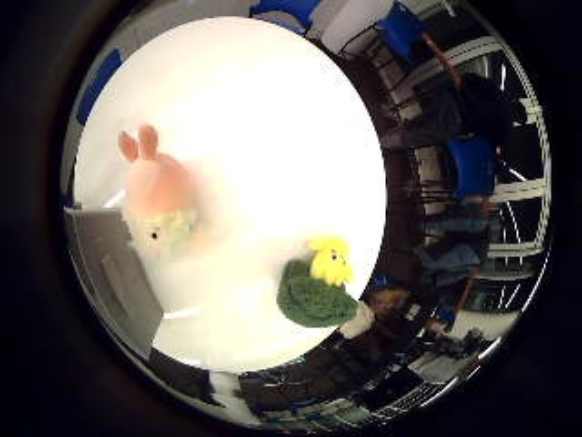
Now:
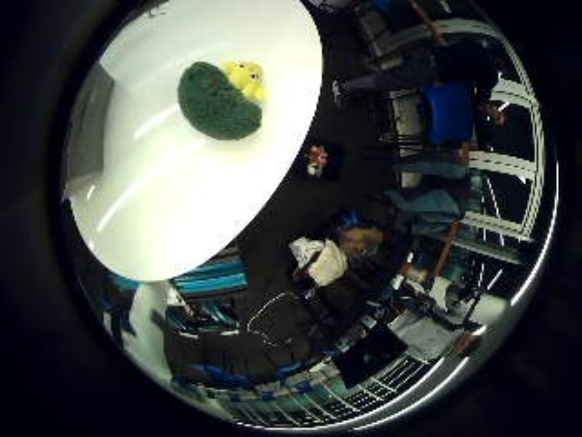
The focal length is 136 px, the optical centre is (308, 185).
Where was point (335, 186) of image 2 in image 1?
hidden
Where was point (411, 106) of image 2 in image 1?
[432, 150]
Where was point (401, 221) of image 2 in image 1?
[426, 275]
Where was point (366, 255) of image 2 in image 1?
[392, 308]
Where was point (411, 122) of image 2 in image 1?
[432, 165]
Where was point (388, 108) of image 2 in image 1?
[409, 155]
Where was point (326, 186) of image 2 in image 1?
hidden
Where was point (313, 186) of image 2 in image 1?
hidden
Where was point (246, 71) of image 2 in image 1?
[341, 264]
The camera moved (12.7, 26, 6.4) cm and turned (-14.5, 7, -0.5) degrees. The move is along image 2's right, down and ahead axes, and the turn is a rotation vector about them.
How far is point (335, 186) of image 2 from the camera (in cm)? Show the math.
Match in image 1: hidden, so can't triangulate
Depth: about 132.5 cm
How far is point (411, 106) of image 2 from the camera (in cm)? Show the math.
Match in image 1: (432, 150)
Lens distortion: too large to triangulate
Depth: about 160.1 cm
